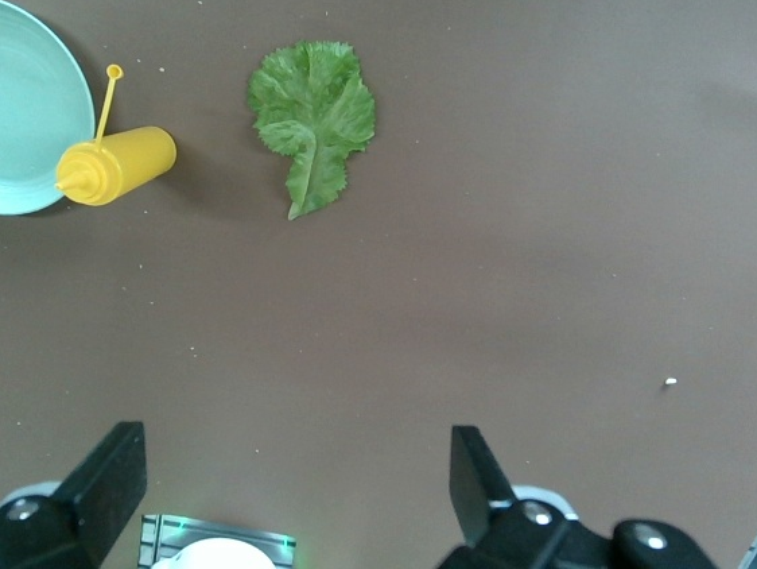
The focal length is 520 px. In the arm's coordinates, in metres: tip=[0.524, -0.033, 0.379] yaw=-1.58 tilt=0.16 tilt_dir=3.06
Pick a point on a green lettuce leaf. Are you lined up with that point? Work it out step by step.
Green lettuce leaf: at (311, 122)
Going straight down, the gripper lands at: (326, 203)
Gap right in the picture ≈ -0.013 m
Gap up in the picture ≈ 0.081 m
Picture right, in the arm's axes = (cos(yaw), sin(yaw)) = (cos(-1.58), sin(-1.58)) = (-0.009, -1.000)
Picture up, in the arm's axes = (-sin(yaw), cos(yaw)) = (1.000, -0.009)
Move = gap right * picture right + gap up * picture up = -0.013 * (-0.009, -1.000) + 0.081 * (1.000, -0.009) = (0.081, 0.012) m
Target = tip + move = (0.524, -0.033) + (0.081, 0.012) = (0.605, -0.021) m
Length of the move = sqrt(0.081^2 + 0.012^2) = 0.082 m
Lined up (within 0.02 m)? 0.082 >= 0.02, so no
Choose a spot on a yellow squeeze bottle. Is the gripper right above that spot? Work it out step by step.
Yellow squeeze bottle: at (119, 166)
Going straight down, the gripper lands at: (326, 203)
Gap right in the picture ≈ -0.150 m
Gap up in the picture ≈ 0.057 m
Picture right, in the arm's axes = (cos(yaw), sin(yaw)) = (cos(-1.58), sin(-1.58)) = (-0.009, -1.000)
Picture up, in the arm's axes = (-sin(yaw), cos(yaw)) = (1.000, -0.009)
Move = gap right * picture right + gap up * picture up = -0.150 * (-0.009, -1.000) + 0.057 * (1.000, -0.009) = (0.058, 0.149) m
Target = tip + move = (0.524, -0.033) + (0.058, 0.149) = (0.582, 0.116) m
Length of the move = sqrt(0.058^2 + 0.149^2) = 0.160 m
Lined up (within 0.02 m)? 0.160 >= 0.02, so no
